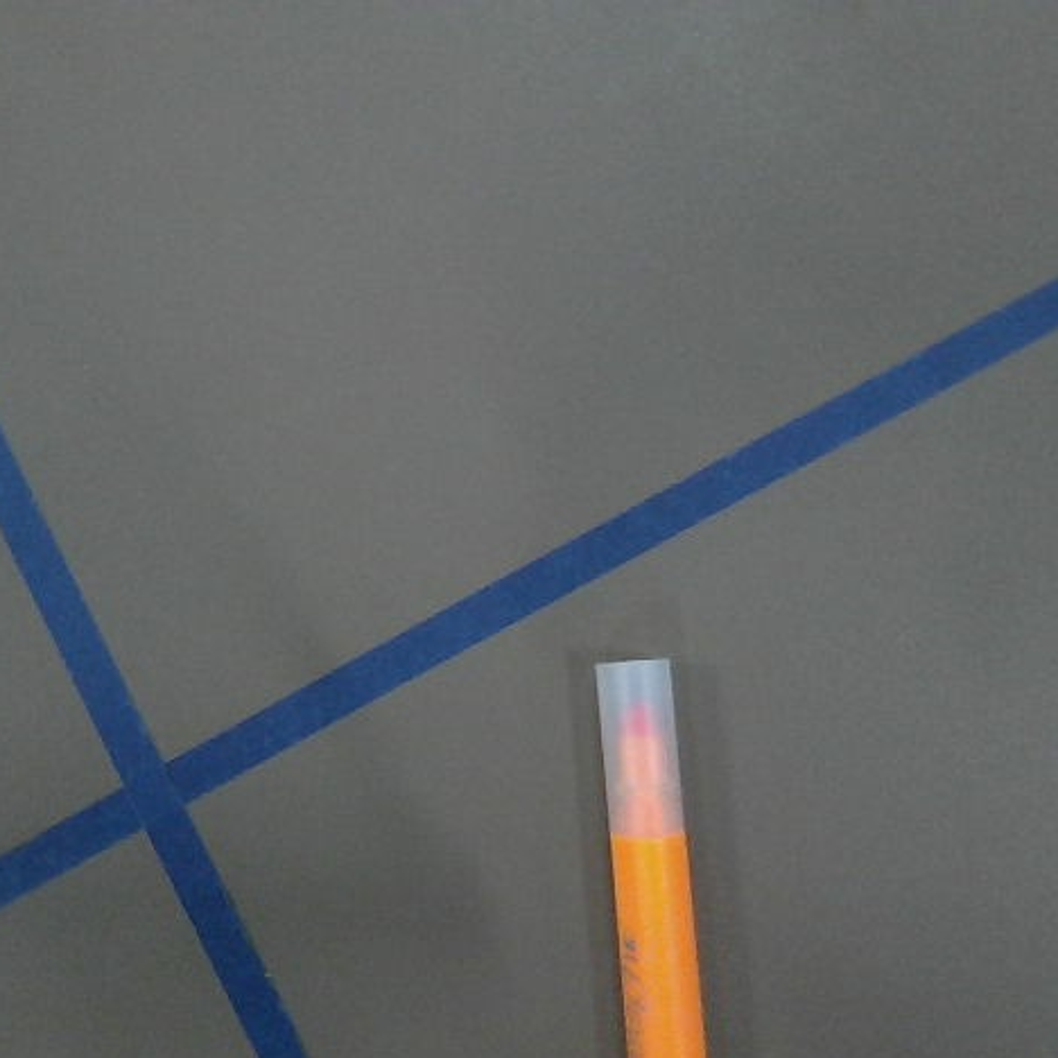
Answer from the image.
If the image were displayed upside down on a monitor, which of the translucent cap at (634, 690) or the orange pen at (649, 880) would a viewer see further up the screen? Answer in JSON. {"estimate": "the orange pen"}
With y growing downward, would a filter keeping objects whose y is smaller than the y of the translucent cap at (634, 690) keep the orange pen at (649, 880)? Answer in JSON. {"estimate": "no"}
